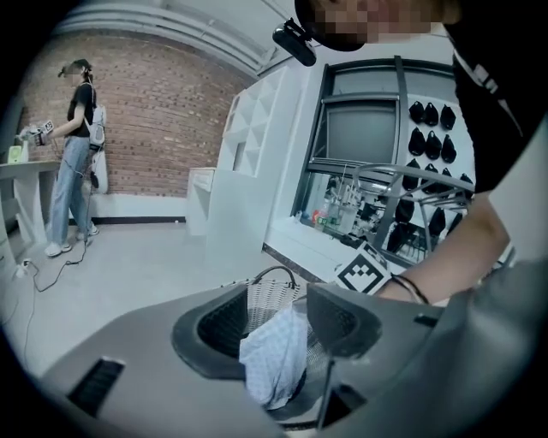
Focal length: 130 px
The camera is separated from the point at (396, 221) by 883 mm.
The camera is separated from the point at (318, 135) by 1260 mm.
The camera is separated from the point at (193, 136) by 1350 mm.
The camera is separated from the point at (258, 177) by 1017 mm.
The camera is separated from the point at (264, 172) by 1041 mm.
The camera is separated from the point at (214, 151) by 1631 mm.
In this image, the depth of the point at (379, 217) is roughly 1038 mm.
